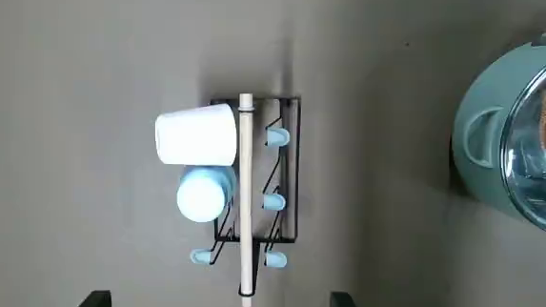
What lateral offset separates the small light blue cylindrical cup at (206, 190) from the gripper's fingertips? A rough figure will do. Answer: Approximately 4 cm to the left.
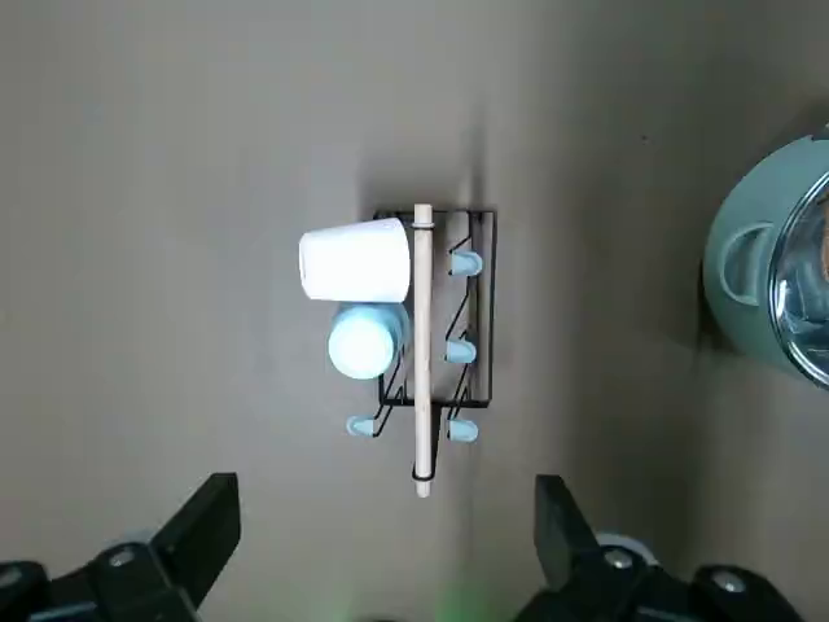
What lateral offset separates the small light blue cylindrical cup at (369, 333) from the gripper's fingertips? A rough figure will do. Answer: Approximately 4 cm to the left.
